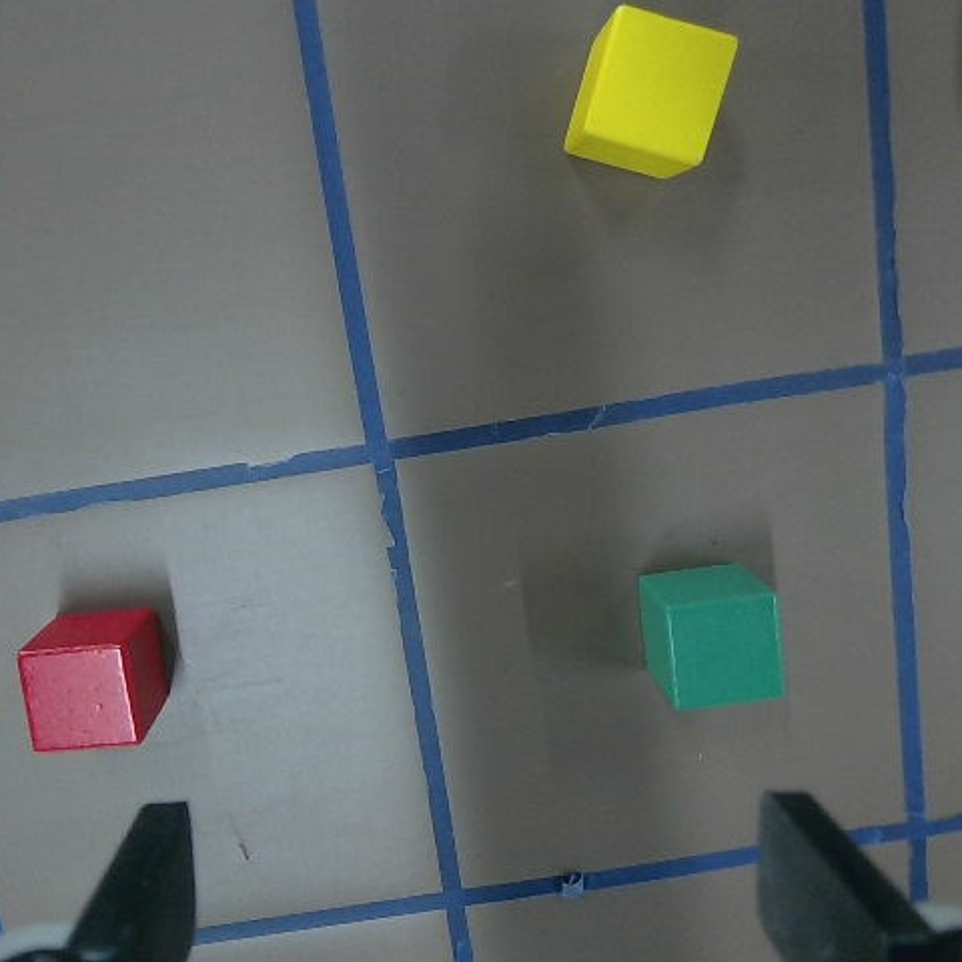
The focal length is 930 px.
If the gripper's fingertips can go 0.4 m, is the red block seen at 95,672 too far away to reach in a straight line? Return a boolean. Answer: false
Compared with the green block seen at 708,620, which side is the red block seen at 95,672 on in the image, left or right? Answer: left
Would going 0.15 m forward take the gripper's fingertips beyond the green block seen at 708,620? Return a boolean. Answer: false
